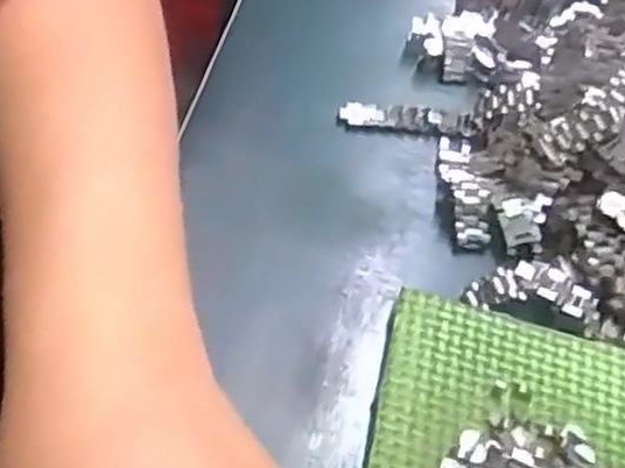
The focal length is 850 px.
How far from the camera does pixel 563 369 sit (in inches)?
11.86

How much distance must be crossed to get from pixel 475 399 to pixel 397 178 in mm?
101

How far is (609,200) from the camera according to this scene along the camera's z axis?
32.1 centimetres

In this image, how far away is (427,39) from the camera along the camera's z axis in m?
0.390

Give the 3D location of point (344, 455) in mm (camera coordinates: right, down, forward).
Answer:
(9, 70, 281)

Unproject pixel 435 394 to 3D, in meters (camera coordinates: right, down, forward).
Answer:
(0.039, 0.051, 0.287)

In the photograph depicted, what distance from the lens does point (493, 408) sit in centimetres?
28.8

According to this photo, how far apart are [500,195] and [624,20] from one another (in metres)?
0.111

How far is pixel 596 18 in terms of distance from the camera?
388mm

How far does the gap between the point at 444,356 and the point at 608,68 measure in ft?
0.466

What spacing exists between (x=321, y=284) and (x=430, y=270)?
1.72 inches

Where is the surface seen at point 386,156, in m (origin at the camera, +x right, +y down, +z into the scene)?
(0.030, -0.033, 0.360)

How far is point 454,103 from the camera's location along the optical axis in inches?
15.01

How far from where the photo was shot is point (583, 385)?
29.9cm

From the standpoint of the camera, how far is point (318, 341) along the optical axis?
0.303 m

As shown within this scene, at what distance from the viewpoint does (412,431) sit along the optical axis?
10.97 inches

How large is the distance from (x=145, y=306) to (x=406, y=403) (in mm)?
106

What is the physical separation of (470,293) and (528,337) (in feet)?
0.085
